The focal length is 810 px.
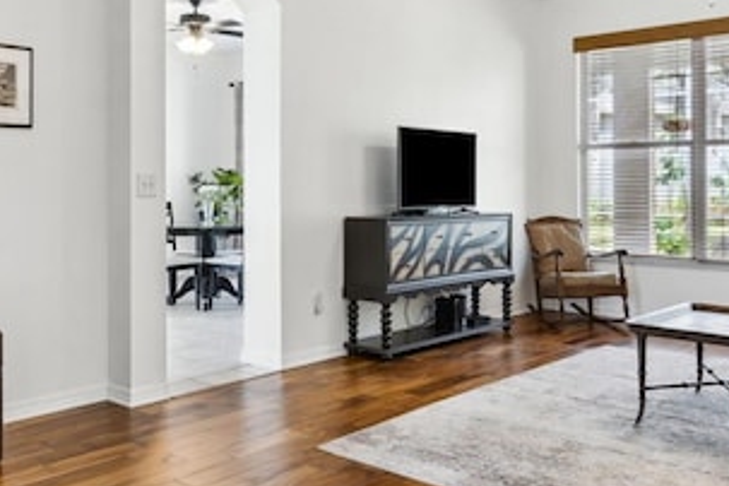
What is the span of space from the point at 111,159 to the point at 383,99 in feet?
7.39

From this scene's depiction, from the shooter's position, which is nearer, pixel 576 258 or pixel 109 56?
pixel 109 56

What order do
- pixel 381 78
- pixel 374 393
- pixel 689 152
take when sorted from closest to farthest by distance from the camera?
pixel 374 393
pixel 381 78
pixel 689 152

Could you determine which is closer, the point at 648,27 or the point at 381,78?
the point at 381,78

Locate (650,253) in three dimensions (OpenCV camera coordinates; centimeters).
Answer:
(231, 7, 707)

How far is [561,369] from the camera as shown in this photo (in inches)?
203

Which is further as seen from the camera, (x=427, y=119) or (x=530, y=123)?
(x=530, y=123)

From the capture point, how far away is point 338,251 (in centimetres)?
537

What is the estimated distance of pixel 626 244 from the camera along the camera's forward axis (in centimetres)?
721

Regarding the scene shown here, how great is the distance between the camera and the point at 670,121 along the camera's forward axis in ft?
22.8

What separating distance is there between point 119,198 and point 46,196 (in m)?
0.38

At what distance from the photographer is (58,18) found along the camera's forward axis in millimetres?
3831

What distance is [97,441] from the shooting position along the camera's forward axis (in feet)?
11.4

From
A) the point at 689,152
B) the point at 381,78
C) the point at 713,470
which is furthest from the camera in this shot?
the point at 689,152

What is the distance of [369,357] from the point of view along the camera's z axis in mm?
5330

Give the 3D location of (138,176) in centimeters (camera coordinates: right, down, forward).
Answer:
(-117, -34, 403)

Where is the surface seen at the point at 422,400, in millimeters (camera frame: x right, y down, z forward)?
(281, 814, 4350)

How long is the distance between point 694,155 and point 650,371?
2.44 m

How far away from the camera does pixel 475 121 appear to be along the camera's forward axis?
669 centimetres

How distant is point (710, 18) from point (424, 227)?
3025mm

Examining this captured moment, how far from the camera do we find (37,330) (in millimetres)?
3816

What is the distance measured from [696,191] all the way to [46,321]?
520 centimetres

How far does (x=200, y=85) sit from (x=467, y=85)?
407 centimetres
